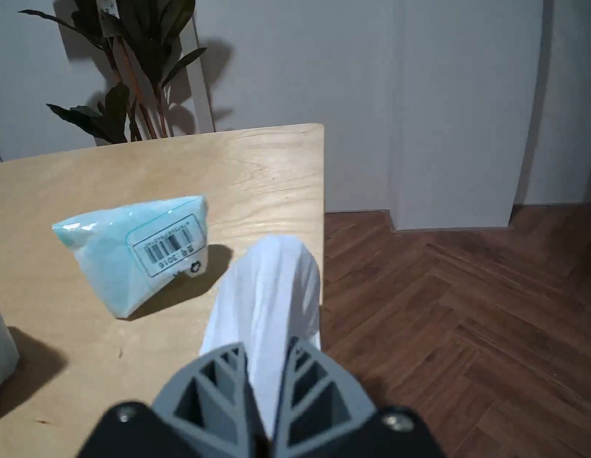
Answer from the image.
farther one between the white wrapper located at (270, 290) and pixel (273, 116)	Pixel (273, 116).
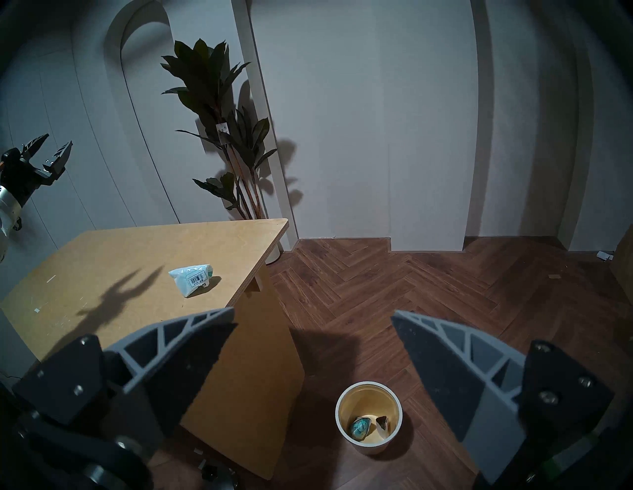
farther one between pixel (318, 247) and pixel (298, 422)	Pixel (318, 247).
